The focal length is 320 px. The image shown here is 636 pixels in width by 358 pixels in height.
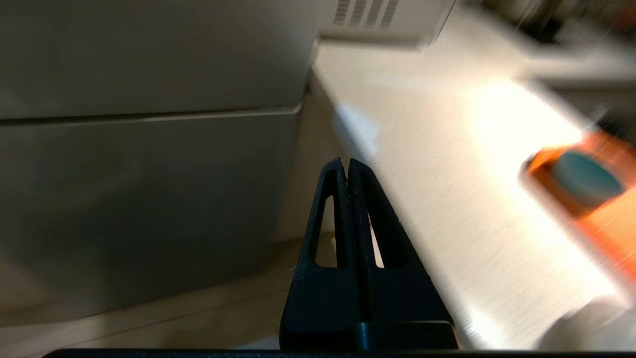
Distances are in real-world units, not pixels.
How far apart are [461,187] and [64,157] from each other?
658 mm

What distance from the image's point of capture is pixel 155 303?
1045mm

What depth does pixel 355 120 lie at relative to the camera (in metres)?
0.568

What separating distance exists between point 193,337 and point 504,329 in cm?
93.5

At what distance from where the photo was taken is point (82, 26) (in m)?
0.410

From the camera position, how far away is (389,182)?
0.486 m

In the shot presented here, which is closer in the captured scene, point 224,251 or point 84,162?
point 84,162

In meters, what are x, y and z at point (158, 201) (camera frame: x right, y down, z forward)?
(-0.349, 0.050, 0.699)

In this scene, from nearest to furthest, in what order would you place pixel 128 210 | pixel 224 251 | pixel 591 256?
pixel 591 256 < pixel 128 210 < pixel 224 251

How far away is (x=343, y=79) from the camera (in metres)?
0.645

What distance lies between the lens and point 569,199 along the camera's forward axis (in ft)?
1.775

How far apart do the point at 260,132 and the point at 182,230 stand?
1.162 ft

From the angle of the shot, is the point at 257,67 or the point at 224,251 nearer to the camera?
the point at 257,67

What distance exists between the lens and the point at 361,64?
700 millimetres

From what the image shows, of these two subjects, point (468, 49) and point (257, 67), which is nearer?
point (257, 67)

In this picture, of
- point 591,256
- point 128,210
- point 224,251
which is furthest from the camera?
point 224,251

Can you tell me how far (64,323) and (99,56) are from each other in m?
0.920

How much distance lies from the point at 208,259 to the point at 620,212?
964 millimetres

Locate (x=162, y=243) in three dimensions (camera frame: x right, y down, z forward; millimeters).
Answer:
(-401, 167, 821)

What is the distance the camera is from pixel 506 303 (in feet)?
1.286

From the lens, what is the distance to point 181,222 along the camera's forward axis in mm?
784

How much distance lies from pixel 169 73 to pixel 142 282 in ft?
2.279

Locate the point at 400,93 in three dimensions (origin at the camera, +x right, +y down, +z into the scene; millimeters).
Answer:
(164, -172, 655)
